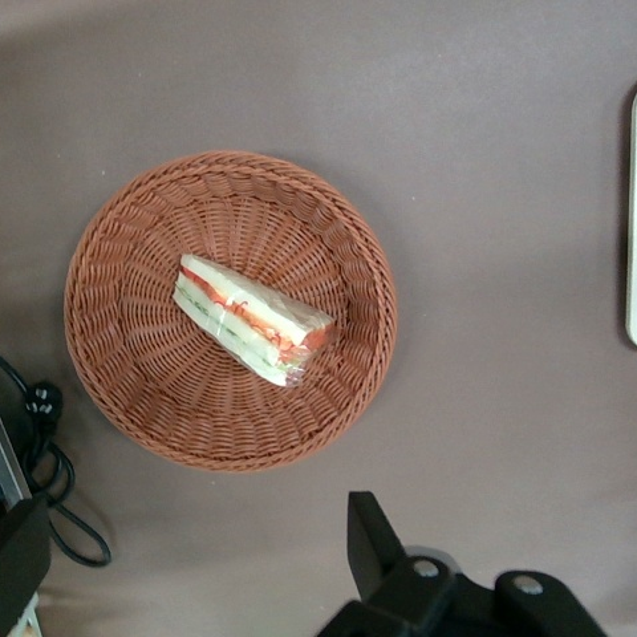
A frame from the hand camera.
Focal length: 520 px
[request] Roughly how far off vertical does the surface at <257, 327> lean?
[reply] 46°
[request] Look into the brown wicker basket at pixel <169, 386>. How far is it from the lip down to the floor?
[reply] 47 millimetres
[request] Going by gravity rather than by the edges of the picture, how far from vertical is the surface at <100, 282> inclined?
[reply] 30°
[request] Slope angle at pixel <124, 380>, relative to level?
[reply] 59°
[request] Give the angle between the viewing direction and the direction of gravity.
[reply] 15°
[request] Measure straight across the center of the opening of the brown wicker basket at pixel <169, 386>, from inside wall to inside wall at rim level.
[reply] 268 millimetres
